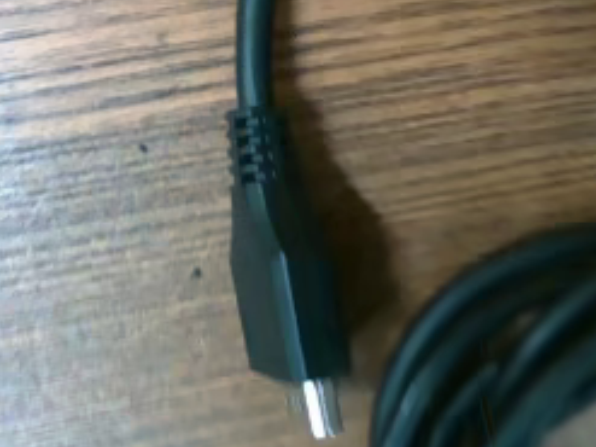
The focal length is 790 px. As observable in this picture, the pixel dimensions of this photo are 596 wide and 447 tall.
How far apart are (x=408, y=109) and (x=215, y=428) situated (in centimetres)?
6.6

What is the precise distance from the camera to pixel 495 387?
0.128 meters

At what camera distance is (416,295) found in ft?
0.459

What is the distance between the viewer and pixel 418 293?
140mm

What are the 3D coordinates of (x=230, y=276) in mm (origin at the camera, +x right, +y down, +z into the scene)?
(-11, 9, 139)

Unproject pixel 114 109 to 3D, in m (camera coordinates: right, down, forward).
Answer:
(-0.027, -0.017, 0.133)

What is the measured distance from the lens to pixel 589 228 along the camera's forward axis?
13.3cm

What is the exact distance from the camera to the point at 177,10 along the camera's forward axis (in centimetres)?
13.0

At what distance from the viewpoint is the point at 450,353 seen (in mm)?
129

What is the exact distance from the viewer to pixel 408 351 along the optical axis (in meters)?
0.132

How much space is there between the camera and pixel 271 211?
126 mm

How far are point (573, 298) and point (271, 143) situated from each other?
55mm

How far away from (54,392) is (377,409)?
0.055m

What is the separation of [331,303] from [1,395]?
0.192 ft

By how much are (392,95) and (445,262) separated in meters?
0.031

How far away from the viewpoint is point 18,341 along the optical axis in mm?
141

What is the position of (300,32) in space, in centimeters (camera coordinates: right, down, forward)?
(0.1, -3.0, 13.0)

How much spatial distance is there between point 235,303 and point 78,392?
1.20 inches
